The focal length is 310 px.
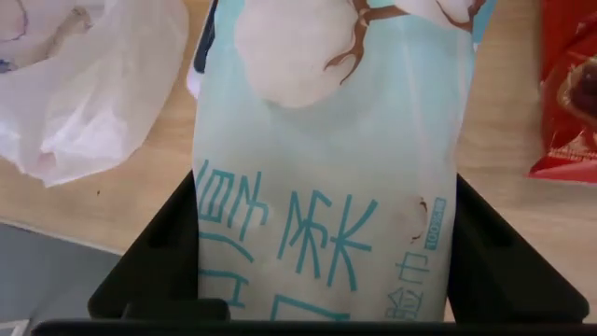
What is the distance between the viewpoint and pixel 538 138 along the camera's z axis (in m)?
0.196
